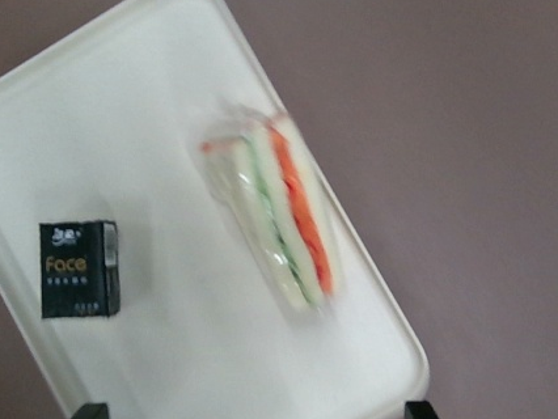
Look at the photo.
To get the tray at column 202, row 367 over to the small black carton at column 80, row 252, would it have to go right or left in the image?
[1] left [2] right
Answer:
[1]
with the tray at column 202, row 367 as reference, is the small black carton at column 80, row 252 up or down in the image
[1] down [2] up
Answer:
[2]
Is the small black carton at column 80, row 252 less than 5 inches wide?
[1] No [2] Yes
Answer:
[2]
